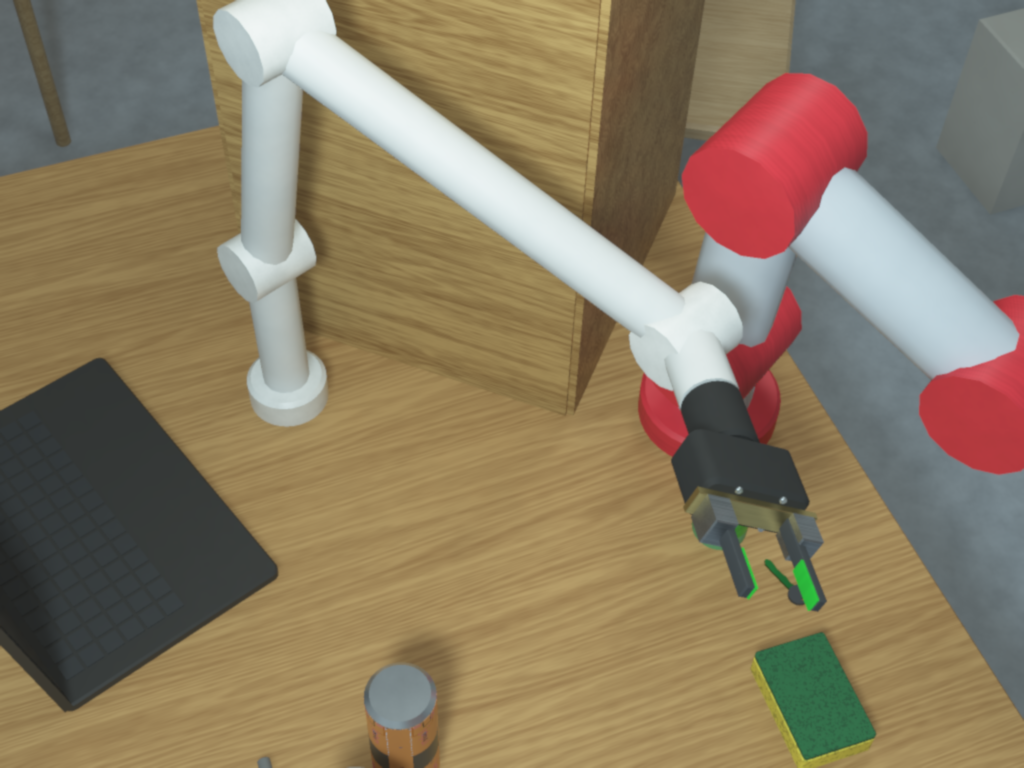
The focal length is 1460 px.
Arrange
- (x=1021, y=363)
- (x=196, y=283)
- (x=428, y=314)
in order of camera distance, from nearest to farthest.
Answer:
(x=1021, y=363), (x=428, y=314), (x=196, y=283)

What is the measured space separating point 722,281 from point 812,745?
37.7cm

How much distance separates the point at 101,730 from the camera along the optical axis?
1.181 m

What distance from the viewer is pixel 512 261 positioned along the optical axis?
1247 millimetres

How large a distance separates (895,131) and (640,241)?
149.8 cm

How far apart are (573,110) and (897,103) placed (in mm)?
1899

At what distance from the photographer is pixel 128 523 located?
128.8 cm

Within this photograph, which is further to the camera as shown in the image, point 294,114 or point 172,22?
point 172,22

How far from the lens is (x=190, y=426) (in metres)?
1.369

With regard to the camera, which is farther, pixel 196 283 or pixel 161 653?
pixel 196 283

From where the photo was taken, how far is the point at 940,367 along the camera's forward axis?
1148mm

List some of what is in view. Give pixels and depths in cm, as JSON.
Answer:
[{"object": "can", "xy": [402, 717], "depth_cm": 105.0}, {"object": "sponge", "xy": [812, 701], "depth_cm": 117.9}]

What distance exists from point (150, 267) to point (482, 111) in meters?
0.509

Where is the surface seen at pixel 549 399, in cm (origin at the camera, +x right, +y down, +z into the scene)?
(3.5, 1.5, 137.5)

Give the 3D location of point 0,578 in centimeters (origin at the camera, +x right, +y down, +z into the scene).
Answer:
(-43.7, 16.6, 125.1)

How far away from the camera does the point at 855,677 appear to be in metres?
1.224

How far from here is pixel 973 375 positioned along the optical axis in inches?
44.45

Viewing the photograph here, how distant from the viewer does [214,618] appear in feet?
4.074
